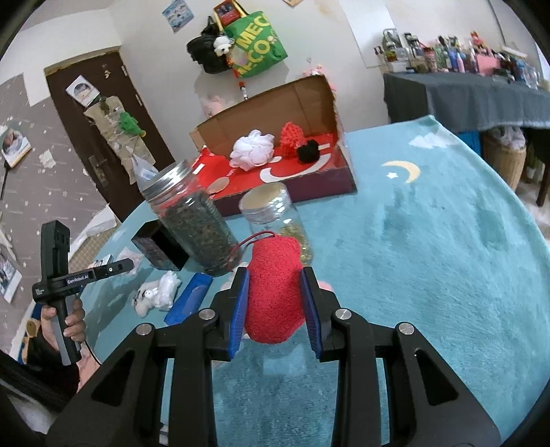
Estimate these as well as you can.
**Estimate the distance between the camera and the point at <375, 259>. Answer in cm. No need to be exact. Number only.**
17

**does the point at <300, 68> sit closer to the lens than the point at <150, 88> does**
Yes.

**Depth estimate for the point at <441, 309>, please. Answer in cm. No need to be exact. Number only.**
10

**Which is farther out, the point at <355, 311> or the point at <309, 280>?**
point at <355, 311>

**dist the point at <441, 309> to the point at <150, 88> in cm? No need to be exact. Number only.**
210

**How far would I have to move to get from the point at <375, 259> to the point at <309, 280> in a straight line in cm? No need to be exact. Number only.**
10

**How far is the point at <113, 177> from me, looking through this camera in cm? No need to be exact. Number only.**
121

